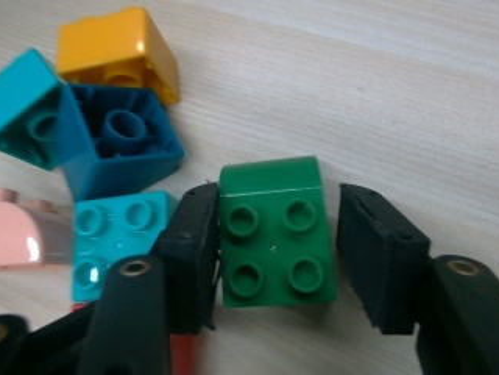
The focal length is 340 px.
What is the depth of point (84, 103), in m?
0.114
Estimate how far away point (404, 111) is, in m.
0.123
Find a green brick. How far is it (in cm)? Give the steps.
Pixel: (275, 235)
Edge pixels: (272, 161), (280, 305)
Apparent size = sqrt((280 - 272)^2 + (305 - 161)^2) = 144 px
Real size ≈ 3.8 cm
Depth = focal length * real size / apparent size = 340 * 3.8 / 144 = 9.0 cm
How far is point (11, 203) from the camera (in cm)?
10.0
